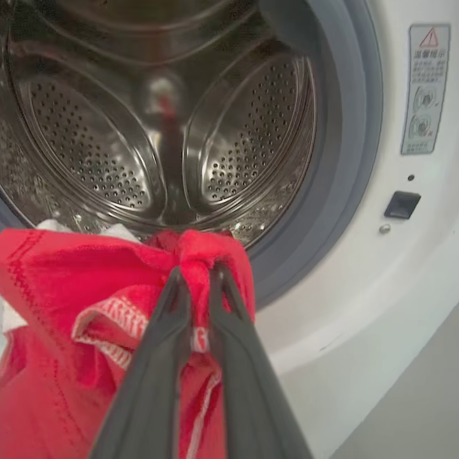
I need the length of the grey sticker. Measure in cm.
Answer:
8.2
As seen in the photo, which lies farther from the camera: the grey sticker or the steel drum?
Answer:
steel drum
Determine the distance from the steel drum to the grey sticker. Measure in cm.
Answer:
43.6
